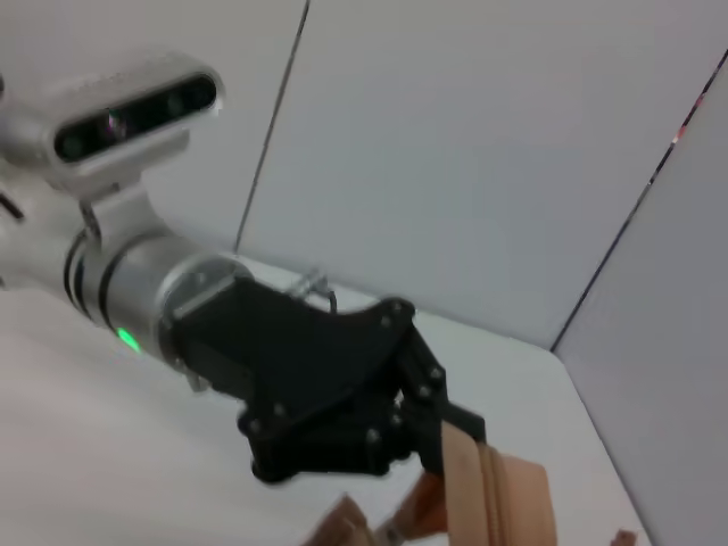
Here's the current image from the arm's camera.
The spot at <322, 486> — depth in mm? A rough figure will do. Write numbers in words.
Five hundred fourteen millimetres
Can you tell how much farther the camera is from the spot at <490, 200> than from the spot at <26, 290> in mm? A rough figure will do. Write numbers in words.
One hundred eighty-five millimetres
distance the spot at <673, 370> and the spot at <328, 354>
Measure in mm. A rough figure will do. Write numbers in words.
Four hundred seventy millimetres
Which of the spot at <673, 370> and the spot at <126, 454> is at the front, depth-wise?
The spot at <126, 454>
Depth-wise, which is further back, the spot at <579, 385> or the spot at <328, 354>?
The spot at <579, 385>
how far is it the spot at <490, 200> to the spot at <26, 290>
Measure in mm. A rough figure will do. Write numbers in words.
Four hundred sixty-six millimetres
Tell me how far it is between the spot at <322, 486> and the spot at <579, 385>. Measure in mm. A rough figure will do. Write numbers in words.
Three hundred seventy-seven millimetres
